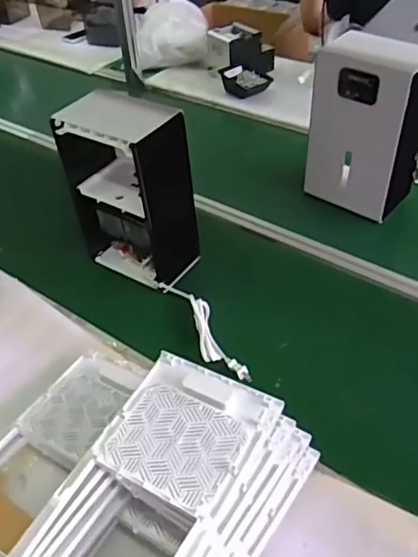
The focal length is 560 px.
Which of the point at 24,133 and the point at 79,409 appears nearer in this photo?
the point at 79,409

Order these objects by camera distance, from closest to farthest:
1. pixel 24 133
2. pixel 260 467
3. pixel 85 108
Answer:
pixel 260 467
pixel 85 108
pixel 24 133

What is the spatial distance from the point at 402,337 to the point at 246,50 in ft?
3.376

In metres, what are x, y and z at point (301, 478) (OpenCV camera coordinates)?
(0.128, 0.279, 0.785)

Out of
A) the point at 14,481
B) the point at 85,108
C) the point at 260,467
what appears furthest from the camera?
the point at 85,108

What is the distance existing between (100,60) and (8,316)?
4.442 ft

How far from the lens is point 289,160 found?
4.787ft

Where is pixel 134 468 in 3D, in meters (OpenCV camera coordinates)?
(-0.095, 0.241, 0.710)

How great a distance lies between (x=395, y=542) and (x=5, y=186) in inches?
61.11

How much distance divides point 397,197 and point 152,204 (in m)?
0.576

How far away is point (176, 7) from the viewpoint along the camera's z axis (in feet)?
6.314

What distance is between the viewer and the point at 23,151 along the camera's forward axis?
1.715 metres

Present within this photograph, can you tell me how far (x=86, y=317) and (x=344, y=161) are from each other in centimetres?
65.5

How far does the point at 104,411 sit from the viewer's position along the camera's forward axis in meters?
0.881

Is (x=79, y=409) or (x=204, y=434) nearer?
(x=204, y=434)

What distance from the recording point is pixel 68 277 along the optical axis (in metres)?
1.198

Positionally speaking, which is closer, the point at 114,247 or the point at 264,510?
the point at 264,510

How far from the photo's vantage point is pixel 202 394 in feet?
2.496

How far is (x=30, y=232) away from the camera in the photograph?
134.6 cm

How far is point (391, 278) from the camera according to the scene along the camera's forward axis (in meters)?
1.173

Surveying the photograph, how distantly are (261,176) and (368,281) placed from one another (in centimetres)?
46.5

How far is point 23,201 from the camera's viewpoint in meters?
1.808

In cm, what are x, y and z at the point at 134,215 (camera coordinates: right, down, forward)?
(-14.0, -11.9, 103.4)
